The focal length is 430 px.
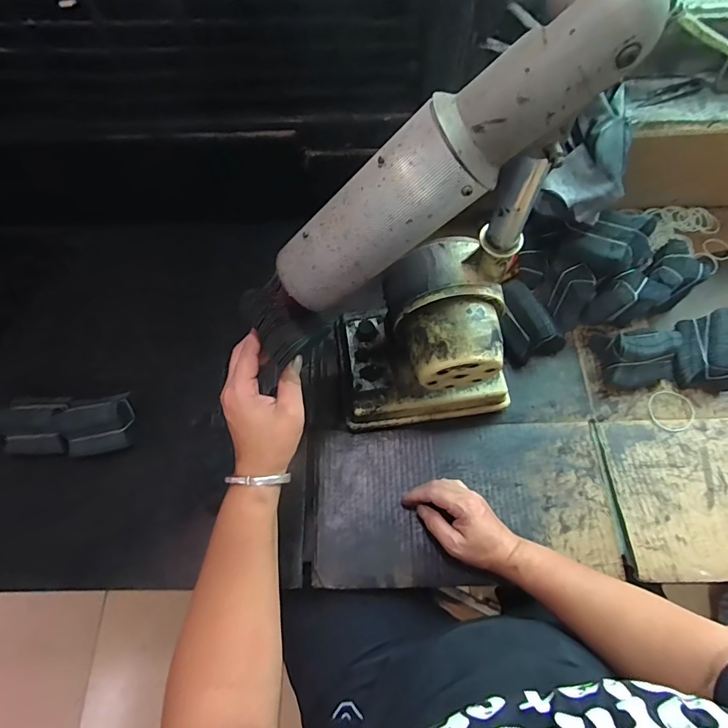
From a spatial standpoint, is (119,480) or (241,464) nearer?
(241,464)

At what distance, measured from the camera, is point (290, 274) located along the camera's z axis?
13.06 inches

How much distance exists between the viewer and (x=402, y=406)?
54.6 centimetres

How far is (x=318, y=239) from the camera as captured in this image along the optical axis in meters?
0.308

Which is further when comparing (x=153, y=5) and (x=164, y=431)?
(x=164, y=431)

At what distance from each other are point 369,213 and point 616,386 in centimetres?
49.3

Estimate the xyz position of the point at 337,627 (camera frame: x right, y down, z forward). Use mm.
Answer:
(-31, 314, 509)

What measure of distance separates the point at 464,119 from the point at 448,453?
0.421m

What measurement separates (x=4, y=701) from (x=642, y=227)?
1.881 meters

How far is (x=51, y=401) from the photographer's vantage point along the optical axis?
22.80 inches

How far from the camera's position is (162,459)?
1.869 feet

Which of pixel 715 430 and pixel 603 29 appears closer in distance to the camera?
pixel 603 29

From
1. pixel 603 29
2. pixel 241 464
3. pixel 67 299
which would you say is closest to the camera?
pixel 603 29

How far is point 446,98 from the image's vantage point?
0.246 metres

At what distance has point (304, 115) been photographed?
54.7 centimetres

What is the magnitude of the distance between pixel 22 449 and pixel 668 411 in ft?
2.825

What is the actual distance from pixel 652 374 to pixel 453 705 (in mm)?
471

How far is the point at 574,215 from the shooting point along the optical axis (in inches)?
20.75

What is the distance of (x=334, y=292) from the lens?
33.4 cm

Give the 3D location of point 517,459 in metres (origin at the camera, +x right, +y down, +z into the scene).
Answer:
(0.202, 0.125, 0.562)

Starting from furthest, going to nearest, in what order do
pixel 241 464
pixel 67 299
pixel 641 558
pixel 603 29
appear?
pixel 67 299 → pixel 641 558 → pixel 241 464 → pixel 603 29

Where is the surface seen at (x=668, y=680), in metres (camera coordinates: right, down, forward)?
(0.254, 0.264, 0.356)

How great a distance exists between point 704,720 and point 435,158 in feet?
1.140
